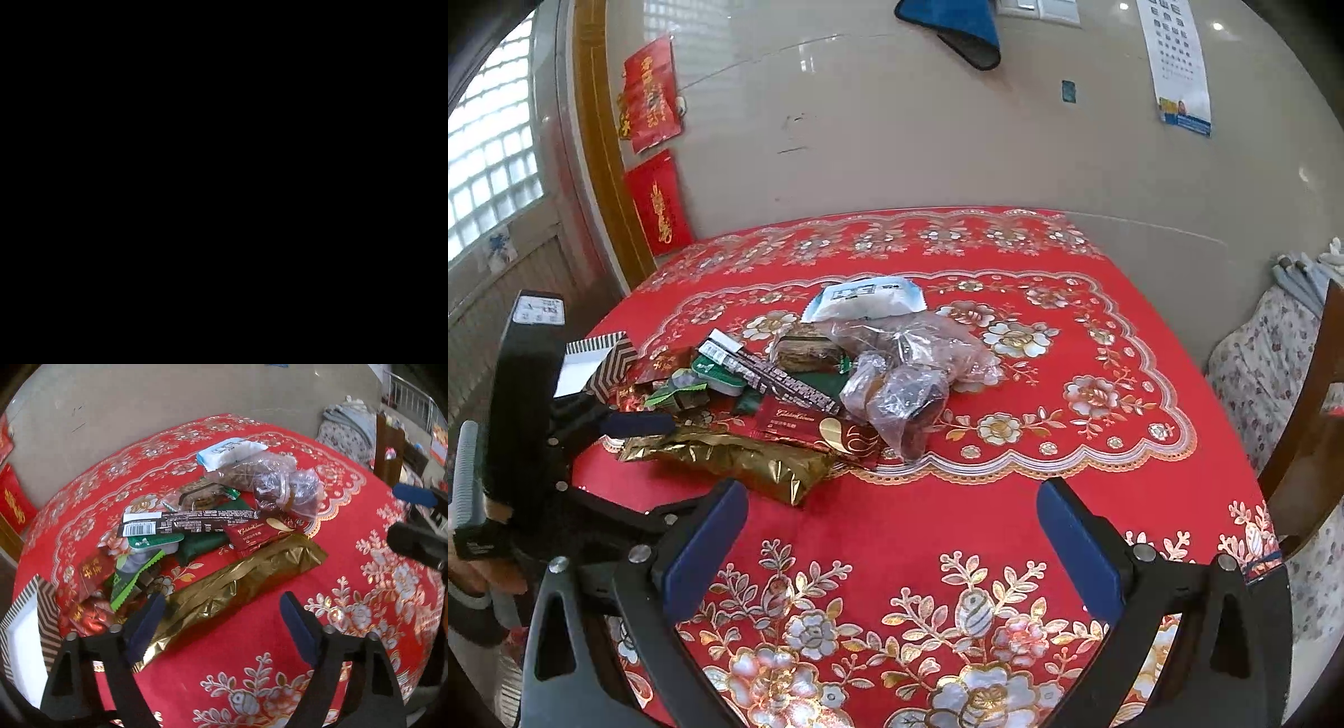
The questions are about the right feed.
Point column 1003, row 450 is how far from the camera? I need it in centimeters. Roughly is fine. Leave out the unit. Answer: 21
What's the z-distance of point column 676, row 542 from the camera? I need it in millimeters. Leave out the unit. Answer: 67
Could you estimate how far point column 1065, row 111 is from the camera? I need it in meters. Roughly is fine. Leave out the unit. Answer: 0.45
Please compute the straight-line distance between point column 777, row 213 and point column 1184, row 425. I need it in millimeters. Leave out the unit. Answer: 761
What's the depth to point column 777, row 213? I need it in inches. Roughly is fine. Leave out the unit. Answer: 26
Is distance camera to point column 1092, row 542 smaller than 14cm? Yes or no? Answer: Yes.
